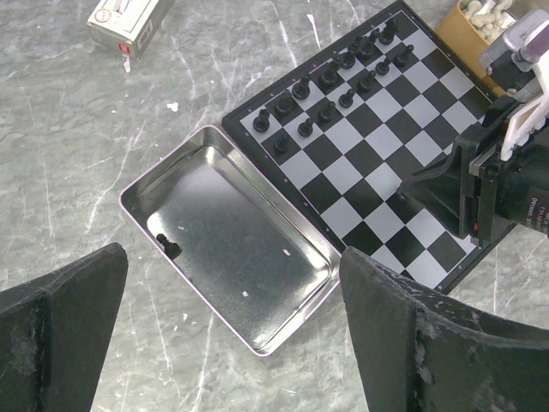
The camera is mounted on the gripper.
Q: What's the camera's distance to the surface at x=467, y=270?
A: About 39.0 centimetres.
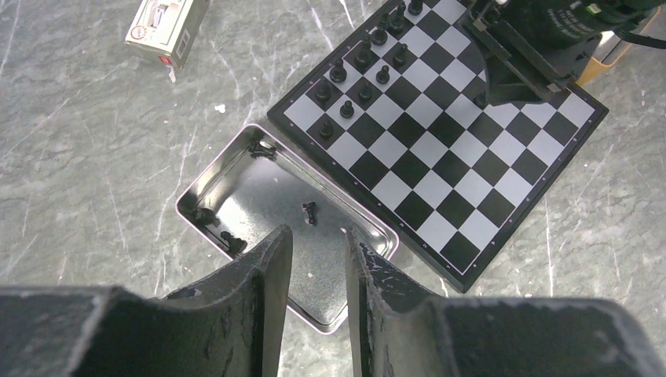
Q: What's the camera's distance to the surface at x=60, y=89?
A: About 38.9 centimetres.
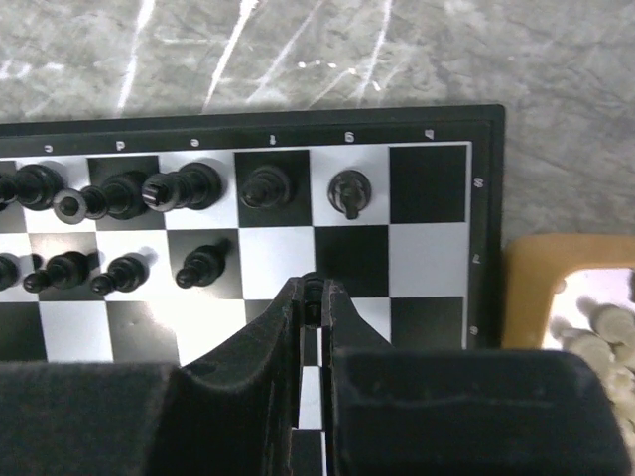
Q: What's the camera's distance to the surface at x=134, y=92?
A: About 19.4 centimetres.
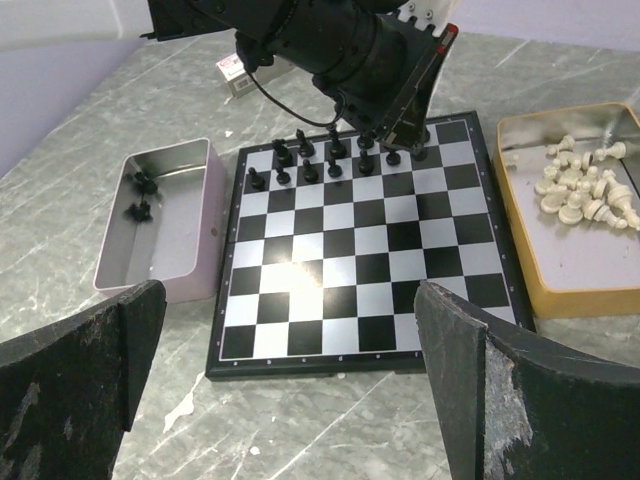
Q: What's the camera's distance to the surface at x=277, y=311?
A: About 40.5 centimetres.
